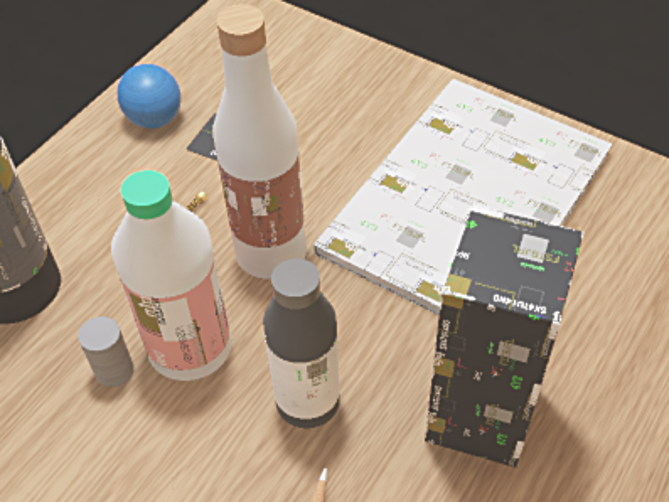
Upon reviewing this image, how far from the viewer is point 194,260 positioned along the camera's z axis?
622 mm

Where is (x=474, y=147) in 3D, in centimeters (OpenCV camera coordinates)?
(12.6, -9.3, 84.5)

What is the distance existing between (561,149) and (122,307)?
1.342 ft

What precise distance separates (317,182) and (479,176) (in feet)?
0.470

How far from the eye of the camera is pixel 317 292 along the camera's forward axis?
22.91 inches

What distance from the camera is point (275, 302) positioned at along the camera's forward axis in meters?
0.594

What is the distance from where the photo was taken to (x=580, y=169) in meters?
0.825

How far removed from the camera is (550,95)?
2266mm

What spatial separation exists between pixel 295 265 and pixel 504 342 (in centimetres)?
13.9

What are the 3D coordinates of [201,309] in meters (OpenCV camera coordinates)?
(-0.093, 0.041, 0.655)

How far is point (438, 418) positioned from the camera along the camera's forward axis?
63.9 cm

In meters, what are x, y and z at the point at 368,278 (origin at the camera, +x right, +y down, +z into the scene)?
(0.028, 0.023, 0.768)

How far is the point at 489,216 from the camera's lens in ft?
1.857

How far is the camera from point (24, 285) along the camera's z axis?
0.727 meters

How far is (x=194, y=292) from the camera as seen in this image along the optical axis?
2.093 feet
